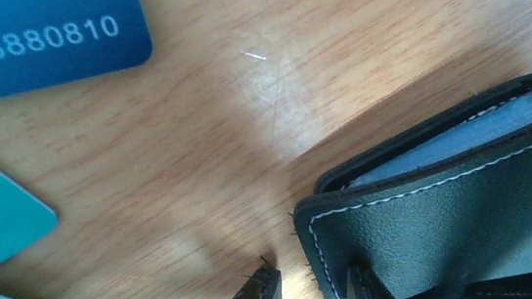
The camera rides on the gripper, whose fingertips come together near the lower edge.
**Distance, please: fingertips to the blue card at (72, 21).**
It measures 3 inches.

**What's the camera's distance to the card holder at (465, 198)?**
I'd say 3 inches.

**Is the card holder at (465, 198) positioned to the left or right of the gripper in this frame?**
I'd say right.

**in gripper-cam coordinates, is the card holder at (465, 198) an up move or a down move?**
In the picture, up.

